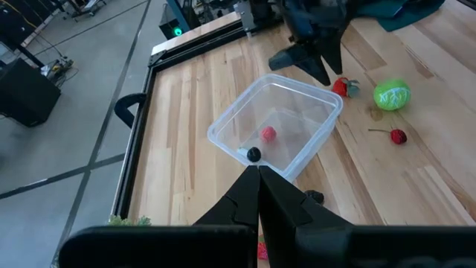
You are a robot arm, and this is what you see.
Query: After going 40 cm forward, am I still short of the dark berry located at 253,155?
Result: no
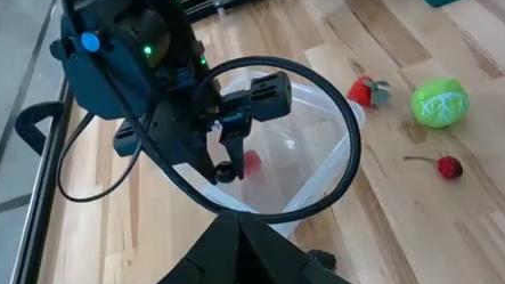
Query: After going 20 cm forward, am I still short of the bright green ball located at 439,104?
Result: yes
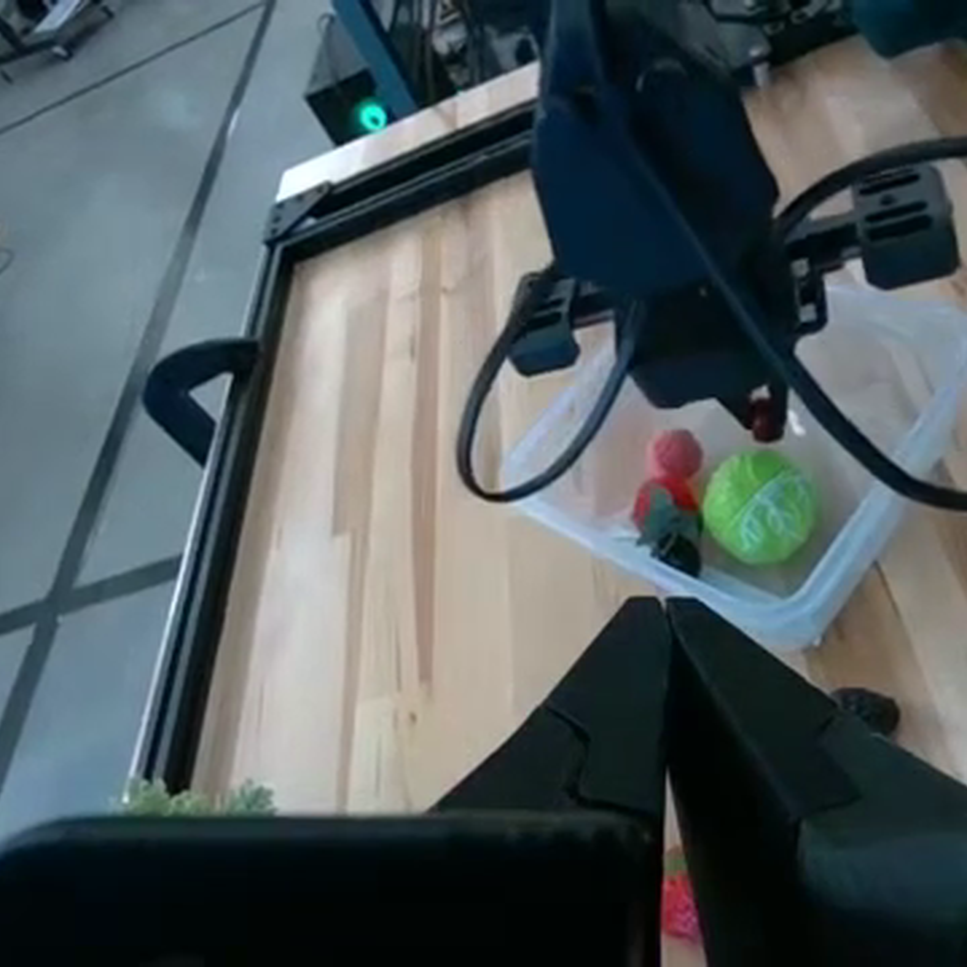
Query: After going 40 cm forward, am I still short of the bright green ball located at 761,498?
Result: no
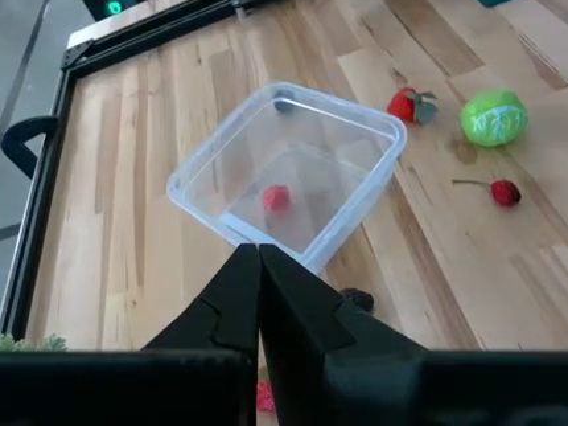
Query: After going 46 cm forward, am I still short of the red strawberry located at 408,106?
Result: no
